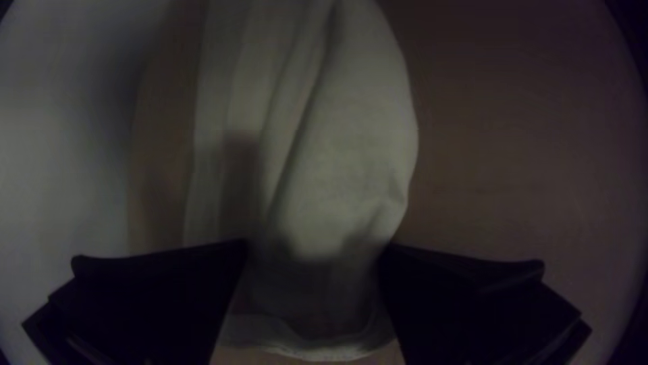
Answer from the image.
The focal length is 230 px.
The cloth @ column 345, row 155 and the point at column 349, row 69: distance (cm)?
4.4 cm.
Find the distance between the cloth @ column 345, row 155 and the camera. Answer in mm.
106 mm.
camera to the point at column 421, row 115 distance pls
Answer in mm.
96 mm.
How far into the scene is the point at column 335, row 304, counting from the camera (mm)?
111 mm.
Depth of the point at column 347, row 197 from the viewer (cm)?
10.6 cm.
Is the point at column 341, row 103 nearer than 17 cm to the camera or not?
Yes.
